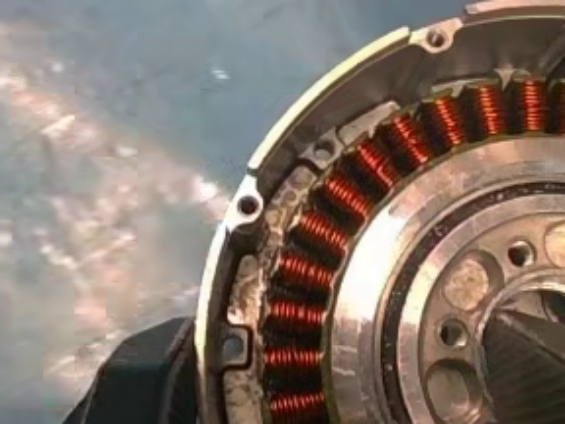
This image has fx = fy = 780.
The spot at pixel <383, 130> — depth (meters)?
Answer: 0.115 m
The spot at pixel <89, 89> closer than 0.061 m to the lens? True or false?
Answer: false
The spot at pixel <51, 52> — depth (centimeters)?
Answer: 14.1 cm
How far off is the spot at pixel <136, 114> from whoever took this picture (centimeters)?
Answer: 13.8 cm
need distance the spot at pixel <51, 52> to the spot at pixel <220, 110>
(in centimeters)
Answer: 3.3 cm
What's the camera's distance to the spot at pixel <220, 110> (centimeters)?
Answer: 13.9 cm
